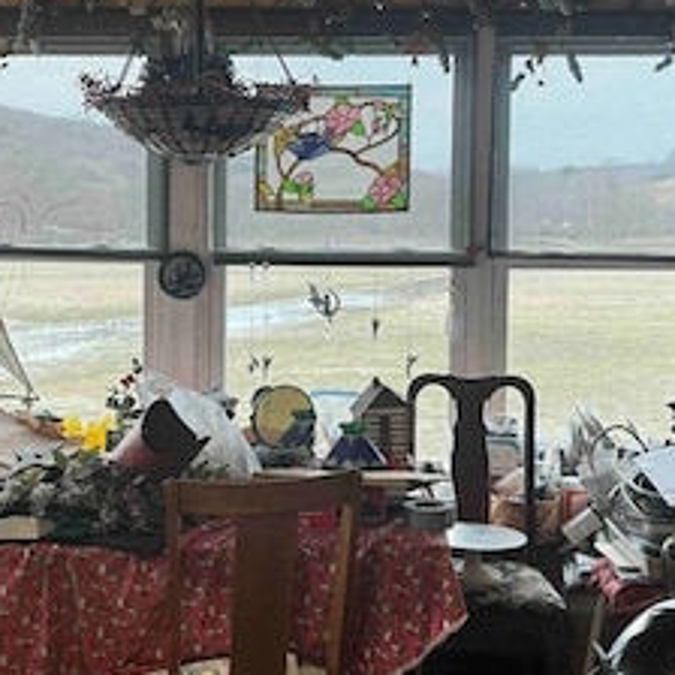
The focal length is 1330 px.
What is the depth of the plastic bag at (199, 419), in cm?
350.6
